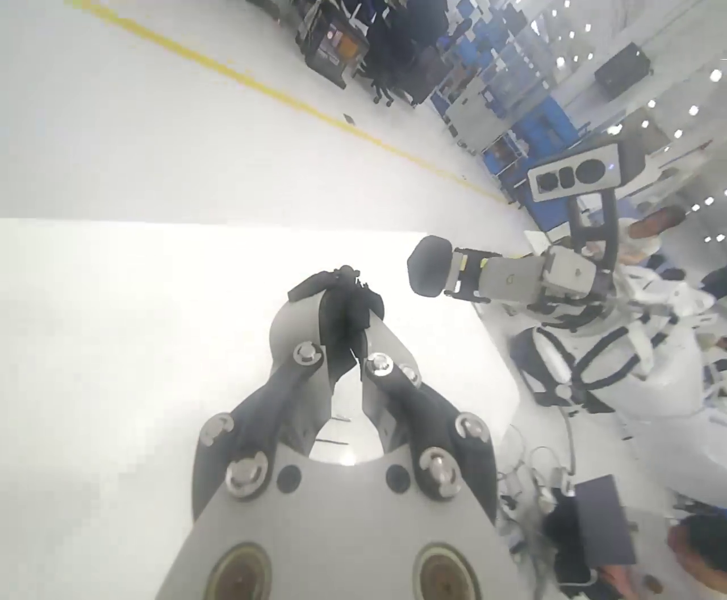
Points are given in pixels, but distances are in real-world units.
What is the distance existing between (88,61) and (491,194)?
5132mm

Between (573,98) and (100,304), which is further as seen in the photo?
(573,98)

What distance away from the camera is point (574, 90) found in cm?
436.1

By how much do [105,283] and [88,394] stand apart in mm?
116

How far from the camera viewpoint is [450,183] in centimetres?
347.8

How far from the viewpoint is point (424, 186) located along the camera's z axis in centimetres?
284.5

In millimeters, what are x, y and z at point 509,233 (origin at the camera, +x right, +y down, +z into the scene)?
(2664, -1068, 4236)

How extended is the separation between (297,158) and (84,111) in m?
0.98

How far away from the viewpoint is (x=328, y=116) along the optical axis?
6.926 feet

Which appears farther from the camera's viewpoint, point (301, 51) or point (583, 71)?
point (583, 71)

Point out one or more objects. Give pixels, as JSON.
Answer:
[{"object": "tie", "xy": [345, 272]}]

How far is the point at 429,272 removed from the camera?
25.0 centimetres

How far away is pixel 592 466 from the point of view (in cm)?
235.8

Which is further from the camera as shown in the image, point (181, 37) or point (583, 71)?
point (583, 71)

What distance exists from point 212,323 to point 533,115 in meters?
6.42

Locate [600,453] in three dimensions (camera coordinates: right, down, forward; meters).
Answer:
(2.544, 1.577, 2.577)

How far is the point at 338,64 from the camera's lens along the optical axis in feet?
7.79

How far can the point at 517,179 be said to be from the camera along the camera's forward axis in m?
5.15
